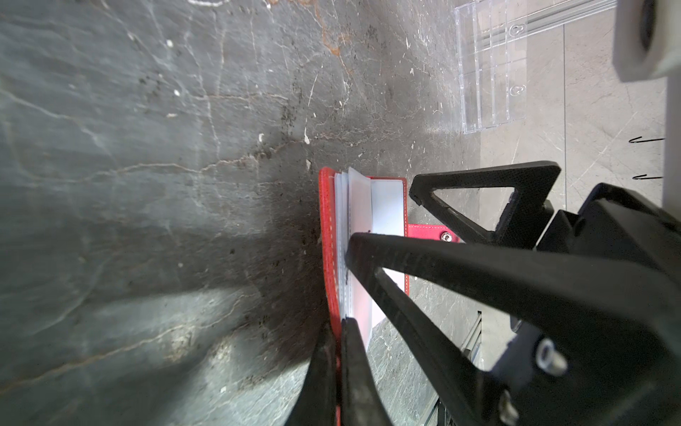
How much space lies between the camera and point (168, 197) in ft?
0.26

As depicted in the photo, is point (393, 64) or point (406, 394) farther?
point (406, 394)

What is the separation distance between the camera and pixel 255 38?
0.10m

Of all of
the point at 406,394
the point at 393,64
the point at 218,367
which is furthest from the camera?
the point at 406,394

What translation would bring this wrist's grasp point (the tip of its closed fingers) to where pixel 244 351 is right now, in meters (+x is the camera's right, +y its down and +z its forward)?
(-0.039, 0.008, 0.005)

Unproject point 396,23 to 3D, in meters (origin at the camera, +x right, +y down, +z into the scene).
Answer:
(0.051, -0.151, 0.216)

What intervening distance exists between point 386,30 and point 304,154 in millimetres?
147

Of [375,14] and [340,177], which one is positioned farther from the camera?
[375,14]

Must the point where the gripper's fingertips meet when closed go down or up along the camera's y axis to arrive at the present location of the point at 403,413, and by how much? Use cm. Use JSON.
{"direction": "down", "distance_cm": 14.1}

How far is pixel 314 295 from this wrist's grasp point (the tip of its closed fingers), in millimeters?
41

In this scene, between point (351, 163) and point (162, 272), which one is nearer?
point (162, 272)

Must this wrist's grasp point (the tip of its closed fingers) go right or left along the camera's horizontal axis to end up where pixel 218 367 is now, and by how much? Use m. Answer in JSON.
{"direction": "left", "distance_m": 0.046}

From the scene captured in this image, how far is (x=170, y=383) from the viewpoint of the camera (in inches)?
3.11

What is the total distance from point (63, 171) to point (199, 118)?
0.04 meters

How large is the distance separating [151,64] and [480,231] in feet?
0.60

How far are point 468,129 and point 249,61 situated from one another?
0.47 meters

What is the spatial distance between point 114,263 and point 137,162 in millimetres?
28

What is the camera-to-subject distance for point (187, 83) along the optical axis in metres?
0.08

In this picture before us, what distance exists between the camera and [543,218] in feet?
0.45

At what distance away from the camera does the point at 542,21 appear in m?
0.61

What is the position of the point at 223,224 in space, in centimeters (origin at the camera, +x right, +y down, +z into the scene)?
(-4.5, 0.8, 9.3)

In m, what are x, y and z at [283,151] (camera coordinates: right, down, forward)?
(-0.027, -0.023, 0.116)

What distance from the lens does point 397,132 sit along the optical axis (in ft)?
0.72

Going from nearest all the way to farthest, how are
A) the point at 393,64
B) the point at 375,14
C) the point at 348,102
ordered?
the point at 348,102 < the point at 375,14 < the point at 393,64

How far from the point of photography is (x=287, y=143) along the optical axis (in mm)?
118

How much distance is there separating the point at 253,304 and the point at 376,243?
60 mm

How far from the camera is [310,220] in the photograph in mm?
130
